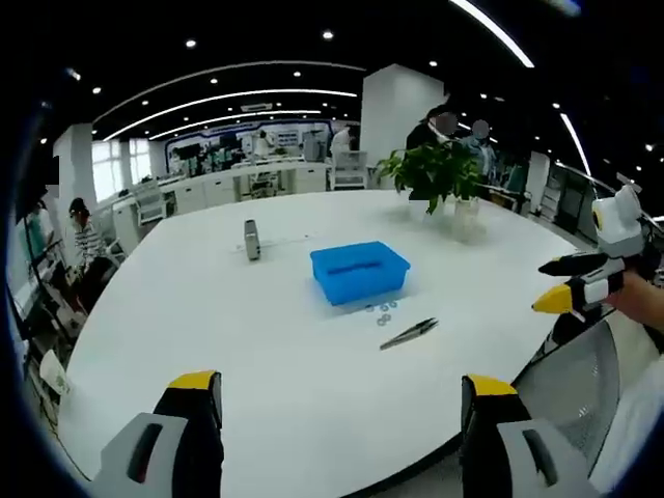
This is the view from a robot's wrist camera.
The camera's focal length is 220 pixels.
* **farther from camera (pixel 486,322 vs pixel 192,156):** pixel 192,156
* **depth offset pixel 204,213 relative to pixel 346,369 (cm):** 58
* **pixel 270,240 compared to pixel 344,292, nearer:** pixel 344,292
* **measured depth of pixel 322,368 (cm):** 27
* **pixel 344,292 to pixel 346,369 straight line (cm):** 13
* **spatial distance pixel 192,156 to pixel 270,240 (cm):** 521
